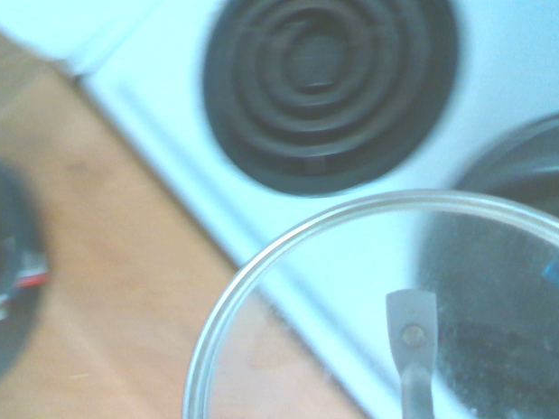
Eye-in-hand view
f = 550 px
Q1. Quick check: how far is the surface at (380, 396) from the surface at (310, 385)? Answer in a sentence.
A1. The real-world distance between the surface at (380, 396) and the surface at (310, 385) is approximately 4.4 cm.

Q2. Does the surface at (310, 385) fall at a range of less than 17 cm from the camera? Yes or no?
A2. No

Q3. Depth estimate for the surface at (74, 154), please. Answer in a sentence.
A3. The camera is separated from the surface at (74, 154) by 39.8 cm.

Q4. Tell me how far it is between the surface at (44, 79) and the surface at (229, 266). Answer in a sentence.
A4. The vector from the surface at (44, 79) to the surface at (229, 266) has a length of 20.1 cm.

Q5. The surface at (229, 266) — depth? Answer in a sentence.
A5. The camera is separated from the surface at (229, 266) by 36.6 cm.

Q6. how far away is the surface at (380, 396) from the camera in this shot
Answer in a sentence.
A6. The z-distance from the camera to the surface at (380, 396) is 34.1 cm.

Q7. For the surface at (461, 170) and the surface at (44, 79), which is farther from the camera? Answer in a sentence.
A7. As for the surface at (461, 170) and the surface at (44, 79), the farther away is the surface at (44, 79).

